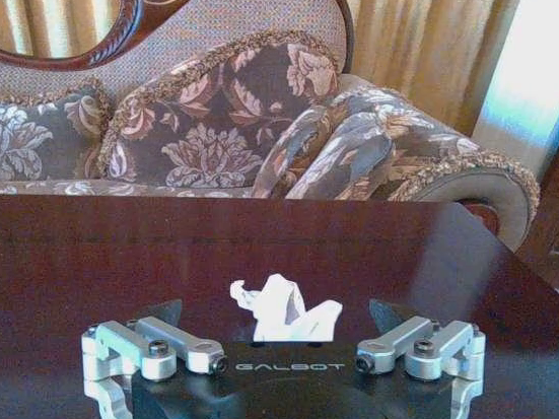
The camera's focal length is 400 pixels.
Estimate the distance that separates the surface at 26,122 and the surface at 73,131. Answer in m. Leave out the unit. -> 0.13
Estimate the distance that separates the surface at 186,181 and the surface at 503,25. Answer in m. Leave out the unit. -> 1.85
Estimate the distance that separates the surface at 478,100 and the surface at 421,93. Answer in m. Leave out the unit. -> 0.31
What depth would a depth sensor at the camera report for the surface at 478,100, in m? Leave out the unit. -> 2.22
